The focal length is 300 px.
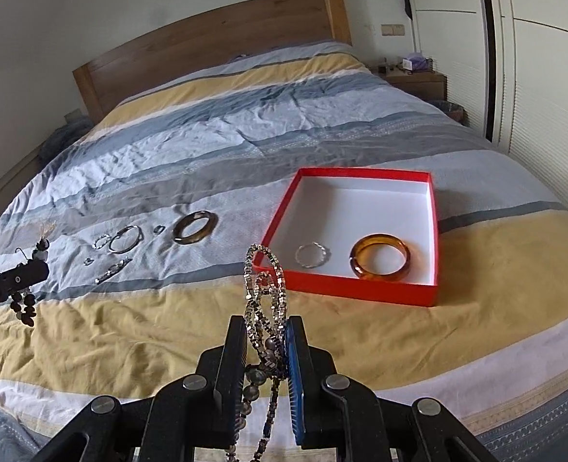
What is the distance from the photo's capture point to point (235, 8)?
1.446m

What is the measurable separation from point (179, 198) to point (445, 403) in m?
0.549

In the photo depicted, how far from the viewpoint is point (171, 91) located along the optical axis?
4.582ft

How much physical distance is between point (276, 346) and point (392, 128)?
662mm

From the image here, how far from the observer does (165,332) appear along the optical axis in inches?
12.63

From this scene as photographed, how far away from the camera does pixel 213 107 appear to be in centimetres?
113.0

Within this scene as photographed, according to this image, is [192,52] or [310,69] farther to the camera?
[192,52]

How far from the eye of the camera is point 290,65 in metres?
1.370

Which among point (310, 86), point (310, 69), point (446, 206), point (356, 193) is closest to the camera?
point (446, 206)

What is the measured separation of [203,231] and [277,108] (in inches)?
25.13

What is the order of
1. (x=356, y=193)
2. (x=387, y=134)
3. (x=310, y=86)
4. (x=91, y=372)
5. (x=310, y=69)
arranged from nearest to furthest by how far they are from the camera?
(x=91, y=372) < (x=356, y=193) < (x=387, y=134) < (x=310, y=86) < (x=310, y=69)

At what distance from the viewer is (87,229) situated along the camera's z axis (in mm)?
555

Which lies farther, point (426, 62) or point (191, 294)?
point (426, 62)

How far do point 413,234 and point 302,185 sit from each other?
19.2cm

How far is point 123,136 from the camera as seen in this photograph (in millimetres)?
1175

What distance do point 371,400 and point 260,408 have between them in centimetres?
20.4

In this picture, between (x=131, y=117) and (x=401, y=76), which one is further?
(x=401, y=76)

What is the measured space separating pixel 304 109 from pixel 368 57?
1298mm

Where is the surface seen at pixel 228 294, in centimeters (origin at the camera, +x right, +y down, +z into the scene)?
(-6.6, 7.6, 35.2)

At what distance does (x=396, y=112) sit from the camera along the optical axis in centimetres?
72.4

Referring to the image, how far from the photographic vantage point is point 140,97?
1.440m

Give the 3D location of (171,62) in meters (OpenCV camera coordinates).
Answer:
(-0.697, -1.094, 1.601)

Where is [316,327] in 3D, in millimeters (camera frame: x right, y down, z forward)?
(34, 98, 295)
